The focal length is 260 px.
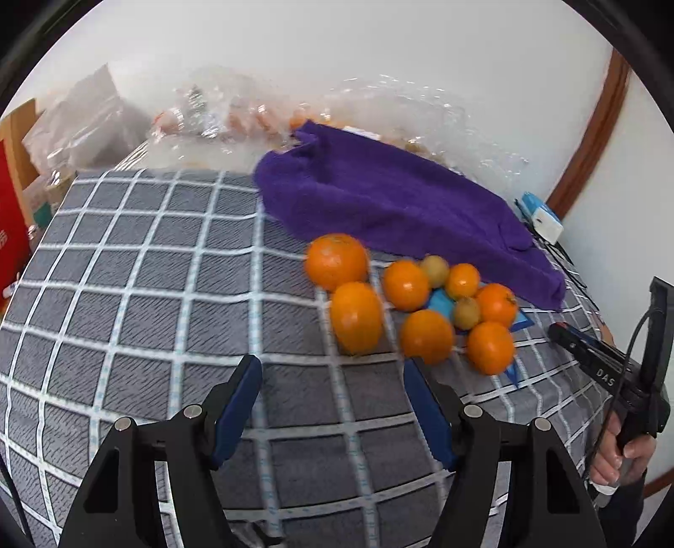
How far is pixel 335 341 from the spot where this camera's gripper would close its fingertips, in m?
0.02

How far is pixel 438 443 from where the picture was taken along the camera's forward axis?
6.6 cm

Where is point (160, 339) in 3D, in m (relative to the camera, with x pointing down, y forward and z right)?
(0.025, 0.114, -0.092)

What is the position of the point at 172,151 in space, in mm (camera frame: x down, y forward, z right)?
(-147, 203, -168)

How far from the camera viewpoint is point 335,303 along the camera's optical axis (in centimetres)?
13.9

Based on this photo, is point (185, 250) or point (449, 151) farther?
point (449, 151)

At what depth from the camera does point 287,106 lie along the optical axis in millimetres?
300

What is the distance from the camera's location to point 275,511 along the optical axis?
7.7 centimetres

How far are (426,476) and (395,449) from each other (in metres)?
0.02

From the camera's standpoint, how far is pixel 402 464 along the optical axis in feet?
0.34

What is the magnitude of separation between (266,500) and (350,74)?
1.782 feet

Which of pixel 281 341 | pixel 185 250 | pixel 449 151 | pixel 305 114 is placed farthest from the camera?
pixel 449 151

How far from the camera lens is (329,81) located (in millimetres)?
348

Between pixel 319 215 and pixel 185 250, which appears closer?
pixel 185 250

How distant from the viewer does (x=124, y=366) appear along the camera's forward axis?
0.10 m

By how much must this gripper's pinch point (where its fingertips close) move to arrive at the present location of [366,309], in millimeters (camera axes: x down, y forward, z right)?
(-26, 5, 18)

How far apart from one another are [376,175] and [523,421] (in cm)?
31.2

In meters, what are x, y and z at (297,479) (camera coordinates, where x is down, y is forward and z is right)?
(0.080, 0.089, -0.015)

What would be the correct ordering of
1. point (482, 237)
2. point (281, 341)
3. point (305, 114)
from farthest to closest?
1. point (305, 114)
2. point (482, 237)
3. point (281, 341)

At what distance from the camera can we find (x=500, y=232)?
0.33m

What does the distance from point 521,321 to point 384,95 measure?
0.39 m

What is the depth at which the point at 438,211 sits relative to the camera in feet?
0.96

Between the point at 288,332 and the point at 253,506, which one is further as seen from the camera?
the point at 288,332

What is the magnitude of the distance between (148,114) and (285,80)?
0.944 feet

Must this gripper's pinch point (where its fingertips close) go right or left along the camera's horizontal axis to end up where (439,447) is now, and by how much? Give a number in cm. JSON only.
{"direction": "right", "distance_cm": 3.3}

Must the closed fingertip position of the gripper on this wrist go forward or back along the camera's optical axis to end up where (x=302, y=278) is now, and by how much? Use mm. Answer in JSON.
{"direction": "forward", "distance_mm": 38}

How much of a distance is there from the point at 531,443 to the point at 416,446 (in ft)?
0.24
